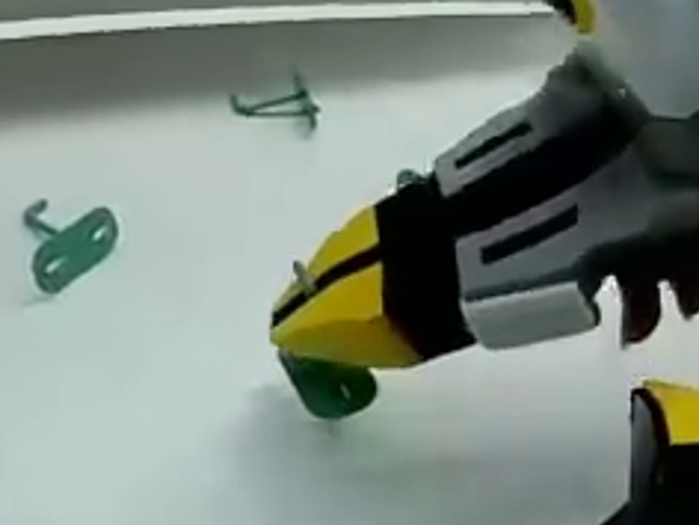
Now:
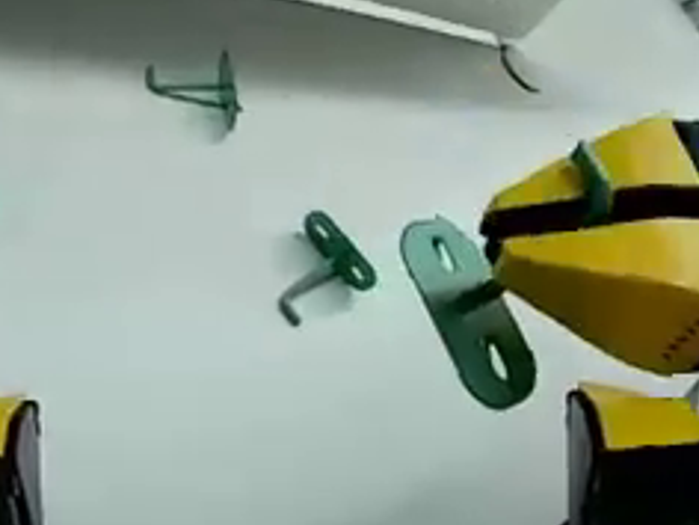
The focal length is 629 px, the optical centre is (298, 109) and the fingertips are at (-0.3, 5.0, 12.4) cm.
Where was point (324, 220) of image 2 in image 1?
[411, 176]
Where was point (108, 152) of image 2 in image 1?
[209, 165]
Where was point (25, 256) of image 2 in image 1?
[153, 253]
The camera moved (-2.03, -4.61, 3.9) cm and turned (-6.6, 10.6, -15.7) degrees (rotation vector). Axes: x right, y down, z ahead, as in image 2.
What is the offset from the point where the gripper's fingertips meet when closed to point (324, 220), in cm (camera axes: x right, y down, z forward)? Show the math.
In image 1: (411, 176)
Lens distortion: small
Corrected for the turn = (411, 176) rotated by (6.6, -10.6, 15.7) degrees = (282, 115)
Parallax in y = 115 - 220 = -105 px
Pixels from centre = 115 - 109 = 6 px
Depth = (focal length * move down - pixels from centre * move ahead) / parallax = (629 * (-4.61) - 6 * 3.9) / (-105) = (-2899.69 - 23.4) / (-105) = -2923.09 / (-105) = 27.8 cm
Right of the camera = (x - centre x) * depth / focal length = (324 - 298) * 27.8 / 629 = 1.1 cm
Down from the camera = (y - centre y) * depth / focal length = (220 - 109) * 27.8 / 629 = 4.9 cm
Offset = (right, down, depth) - fingertips = (1.1, 4.9, 27.8) - (-0.3, 5.0, 12.4) = (1.4, -0.1, 15.4) cm
Between the fingers? no
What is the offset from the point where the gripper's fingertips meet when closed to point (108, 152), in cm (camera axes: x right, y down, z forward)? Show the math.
In image 1: (209, 165)
Lens distortion: small
Corrected for the turn = (209, 165) rotated by (6.6, -10.6, 15.7) degrees = (85, 50)
Parallax in y = 50 - 152 = -102 px
Pixels from centre = 50 - 109 = -59 px
Depth = (focal length * move down - pixels from centre * move ahead) / parallax = (629 * (-4.61) - (-59) * 3.9) / (-102) = (-2899.69 - (-230.1)) / (-102) = -2669.59 / (-102) = 26.2 cm
Right of the camera ≈ -8.2 cm
Down from the camera ≈ 1.9 cm
Offset = (right, down, depth) - fingertips = (-8.2, 1.9, 26.2) - (-0.3, 5.0, 12.4) = (-7.9, -3.1, 13.8) cm
Between the fingers? no
